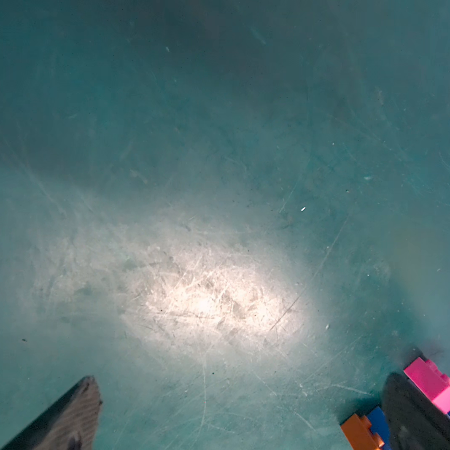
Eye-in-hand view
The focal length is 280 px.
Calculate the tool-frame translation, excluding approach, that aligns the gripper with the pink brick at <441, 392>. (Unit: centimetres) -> Right 17.0 cm and down 14.8 cm.
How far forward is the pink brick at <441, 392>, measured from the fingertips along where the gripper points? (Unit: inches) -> 3.4 in.
